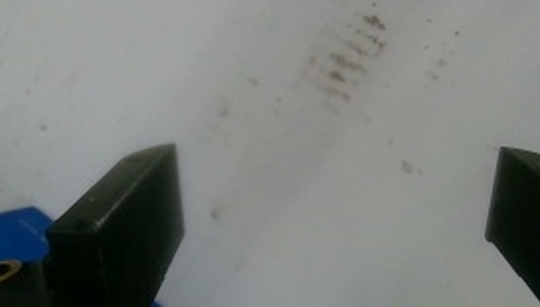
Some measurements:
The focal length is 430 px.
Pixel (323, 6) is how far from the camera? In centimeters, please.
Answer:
Approximately 30.0 cm
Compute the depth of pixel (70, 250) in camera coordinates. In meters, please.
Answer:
Approximately 0.068 m
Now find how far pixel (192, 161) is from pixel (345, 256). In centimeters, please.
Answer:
Approximately 13.2 cm
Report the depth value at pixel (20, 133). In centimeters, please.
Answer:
Approximately 35.0 cm
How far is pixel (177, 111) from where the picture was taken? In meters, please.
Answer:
Approximately 0.324 m
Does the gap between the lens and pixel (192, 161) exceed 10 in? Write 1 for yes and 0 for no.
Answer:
1
